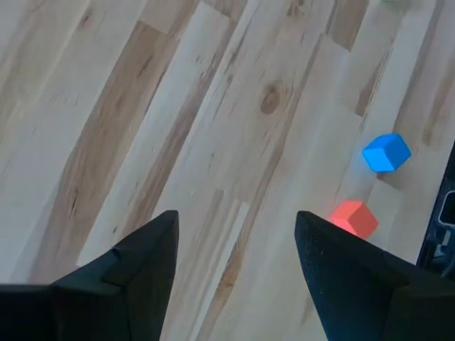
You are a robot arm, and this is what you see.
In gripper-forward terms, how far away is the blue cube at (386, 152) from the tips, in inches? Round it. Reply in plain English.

To be level with the blue cube at (386, 152), the gripper must still advance 8 inches.

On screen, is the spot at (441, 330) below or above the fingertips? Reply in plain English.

In the image, the spot at (441, 330) is below the fingertips.

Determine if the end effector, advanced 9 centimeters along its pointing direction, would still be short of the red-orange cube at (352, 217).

yes

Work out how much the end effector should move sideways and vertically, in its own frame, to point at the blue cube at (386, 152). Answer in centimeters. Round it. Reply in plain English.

The sideways and vertical offset from the gripper's axis to the blue cube at (386, 152) is 17 centimeters to the right and 3 centimeters down.

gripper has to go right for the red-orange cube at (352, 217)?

yes

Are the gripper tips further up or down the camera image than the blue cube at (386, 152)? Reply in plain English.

The gripper tips are further down in the camera image.

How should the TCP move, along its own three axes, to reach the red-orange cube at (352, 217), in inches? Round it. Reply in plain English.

The TCP reaches the red-orange cube at (352, 217) after a tool-frame translation of 5 inches to the right, 4 inches down and 7 inches forward.

